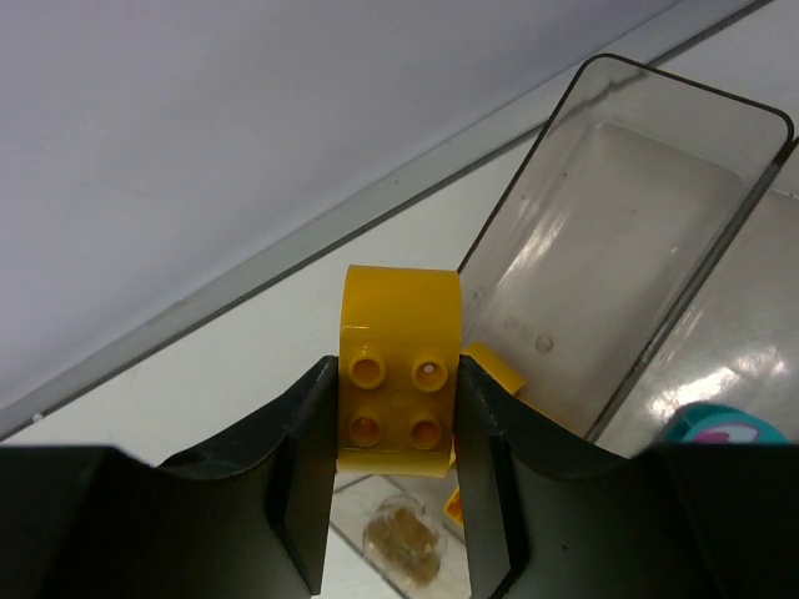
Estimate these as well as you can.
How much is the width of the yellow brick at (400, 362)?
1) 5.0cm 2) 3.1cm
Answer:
2
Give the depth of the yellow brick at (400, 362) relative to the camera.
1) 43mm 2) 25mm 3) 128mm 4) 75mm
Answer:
3
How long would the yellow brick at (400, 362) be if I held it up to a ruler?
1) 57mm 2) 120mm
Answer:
1
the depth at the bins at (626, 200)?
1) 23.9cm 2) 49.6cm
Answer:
1
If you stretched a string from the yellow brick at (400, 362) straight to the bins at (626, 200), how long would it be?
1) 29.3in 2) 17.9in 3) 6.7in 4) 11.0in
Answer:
3
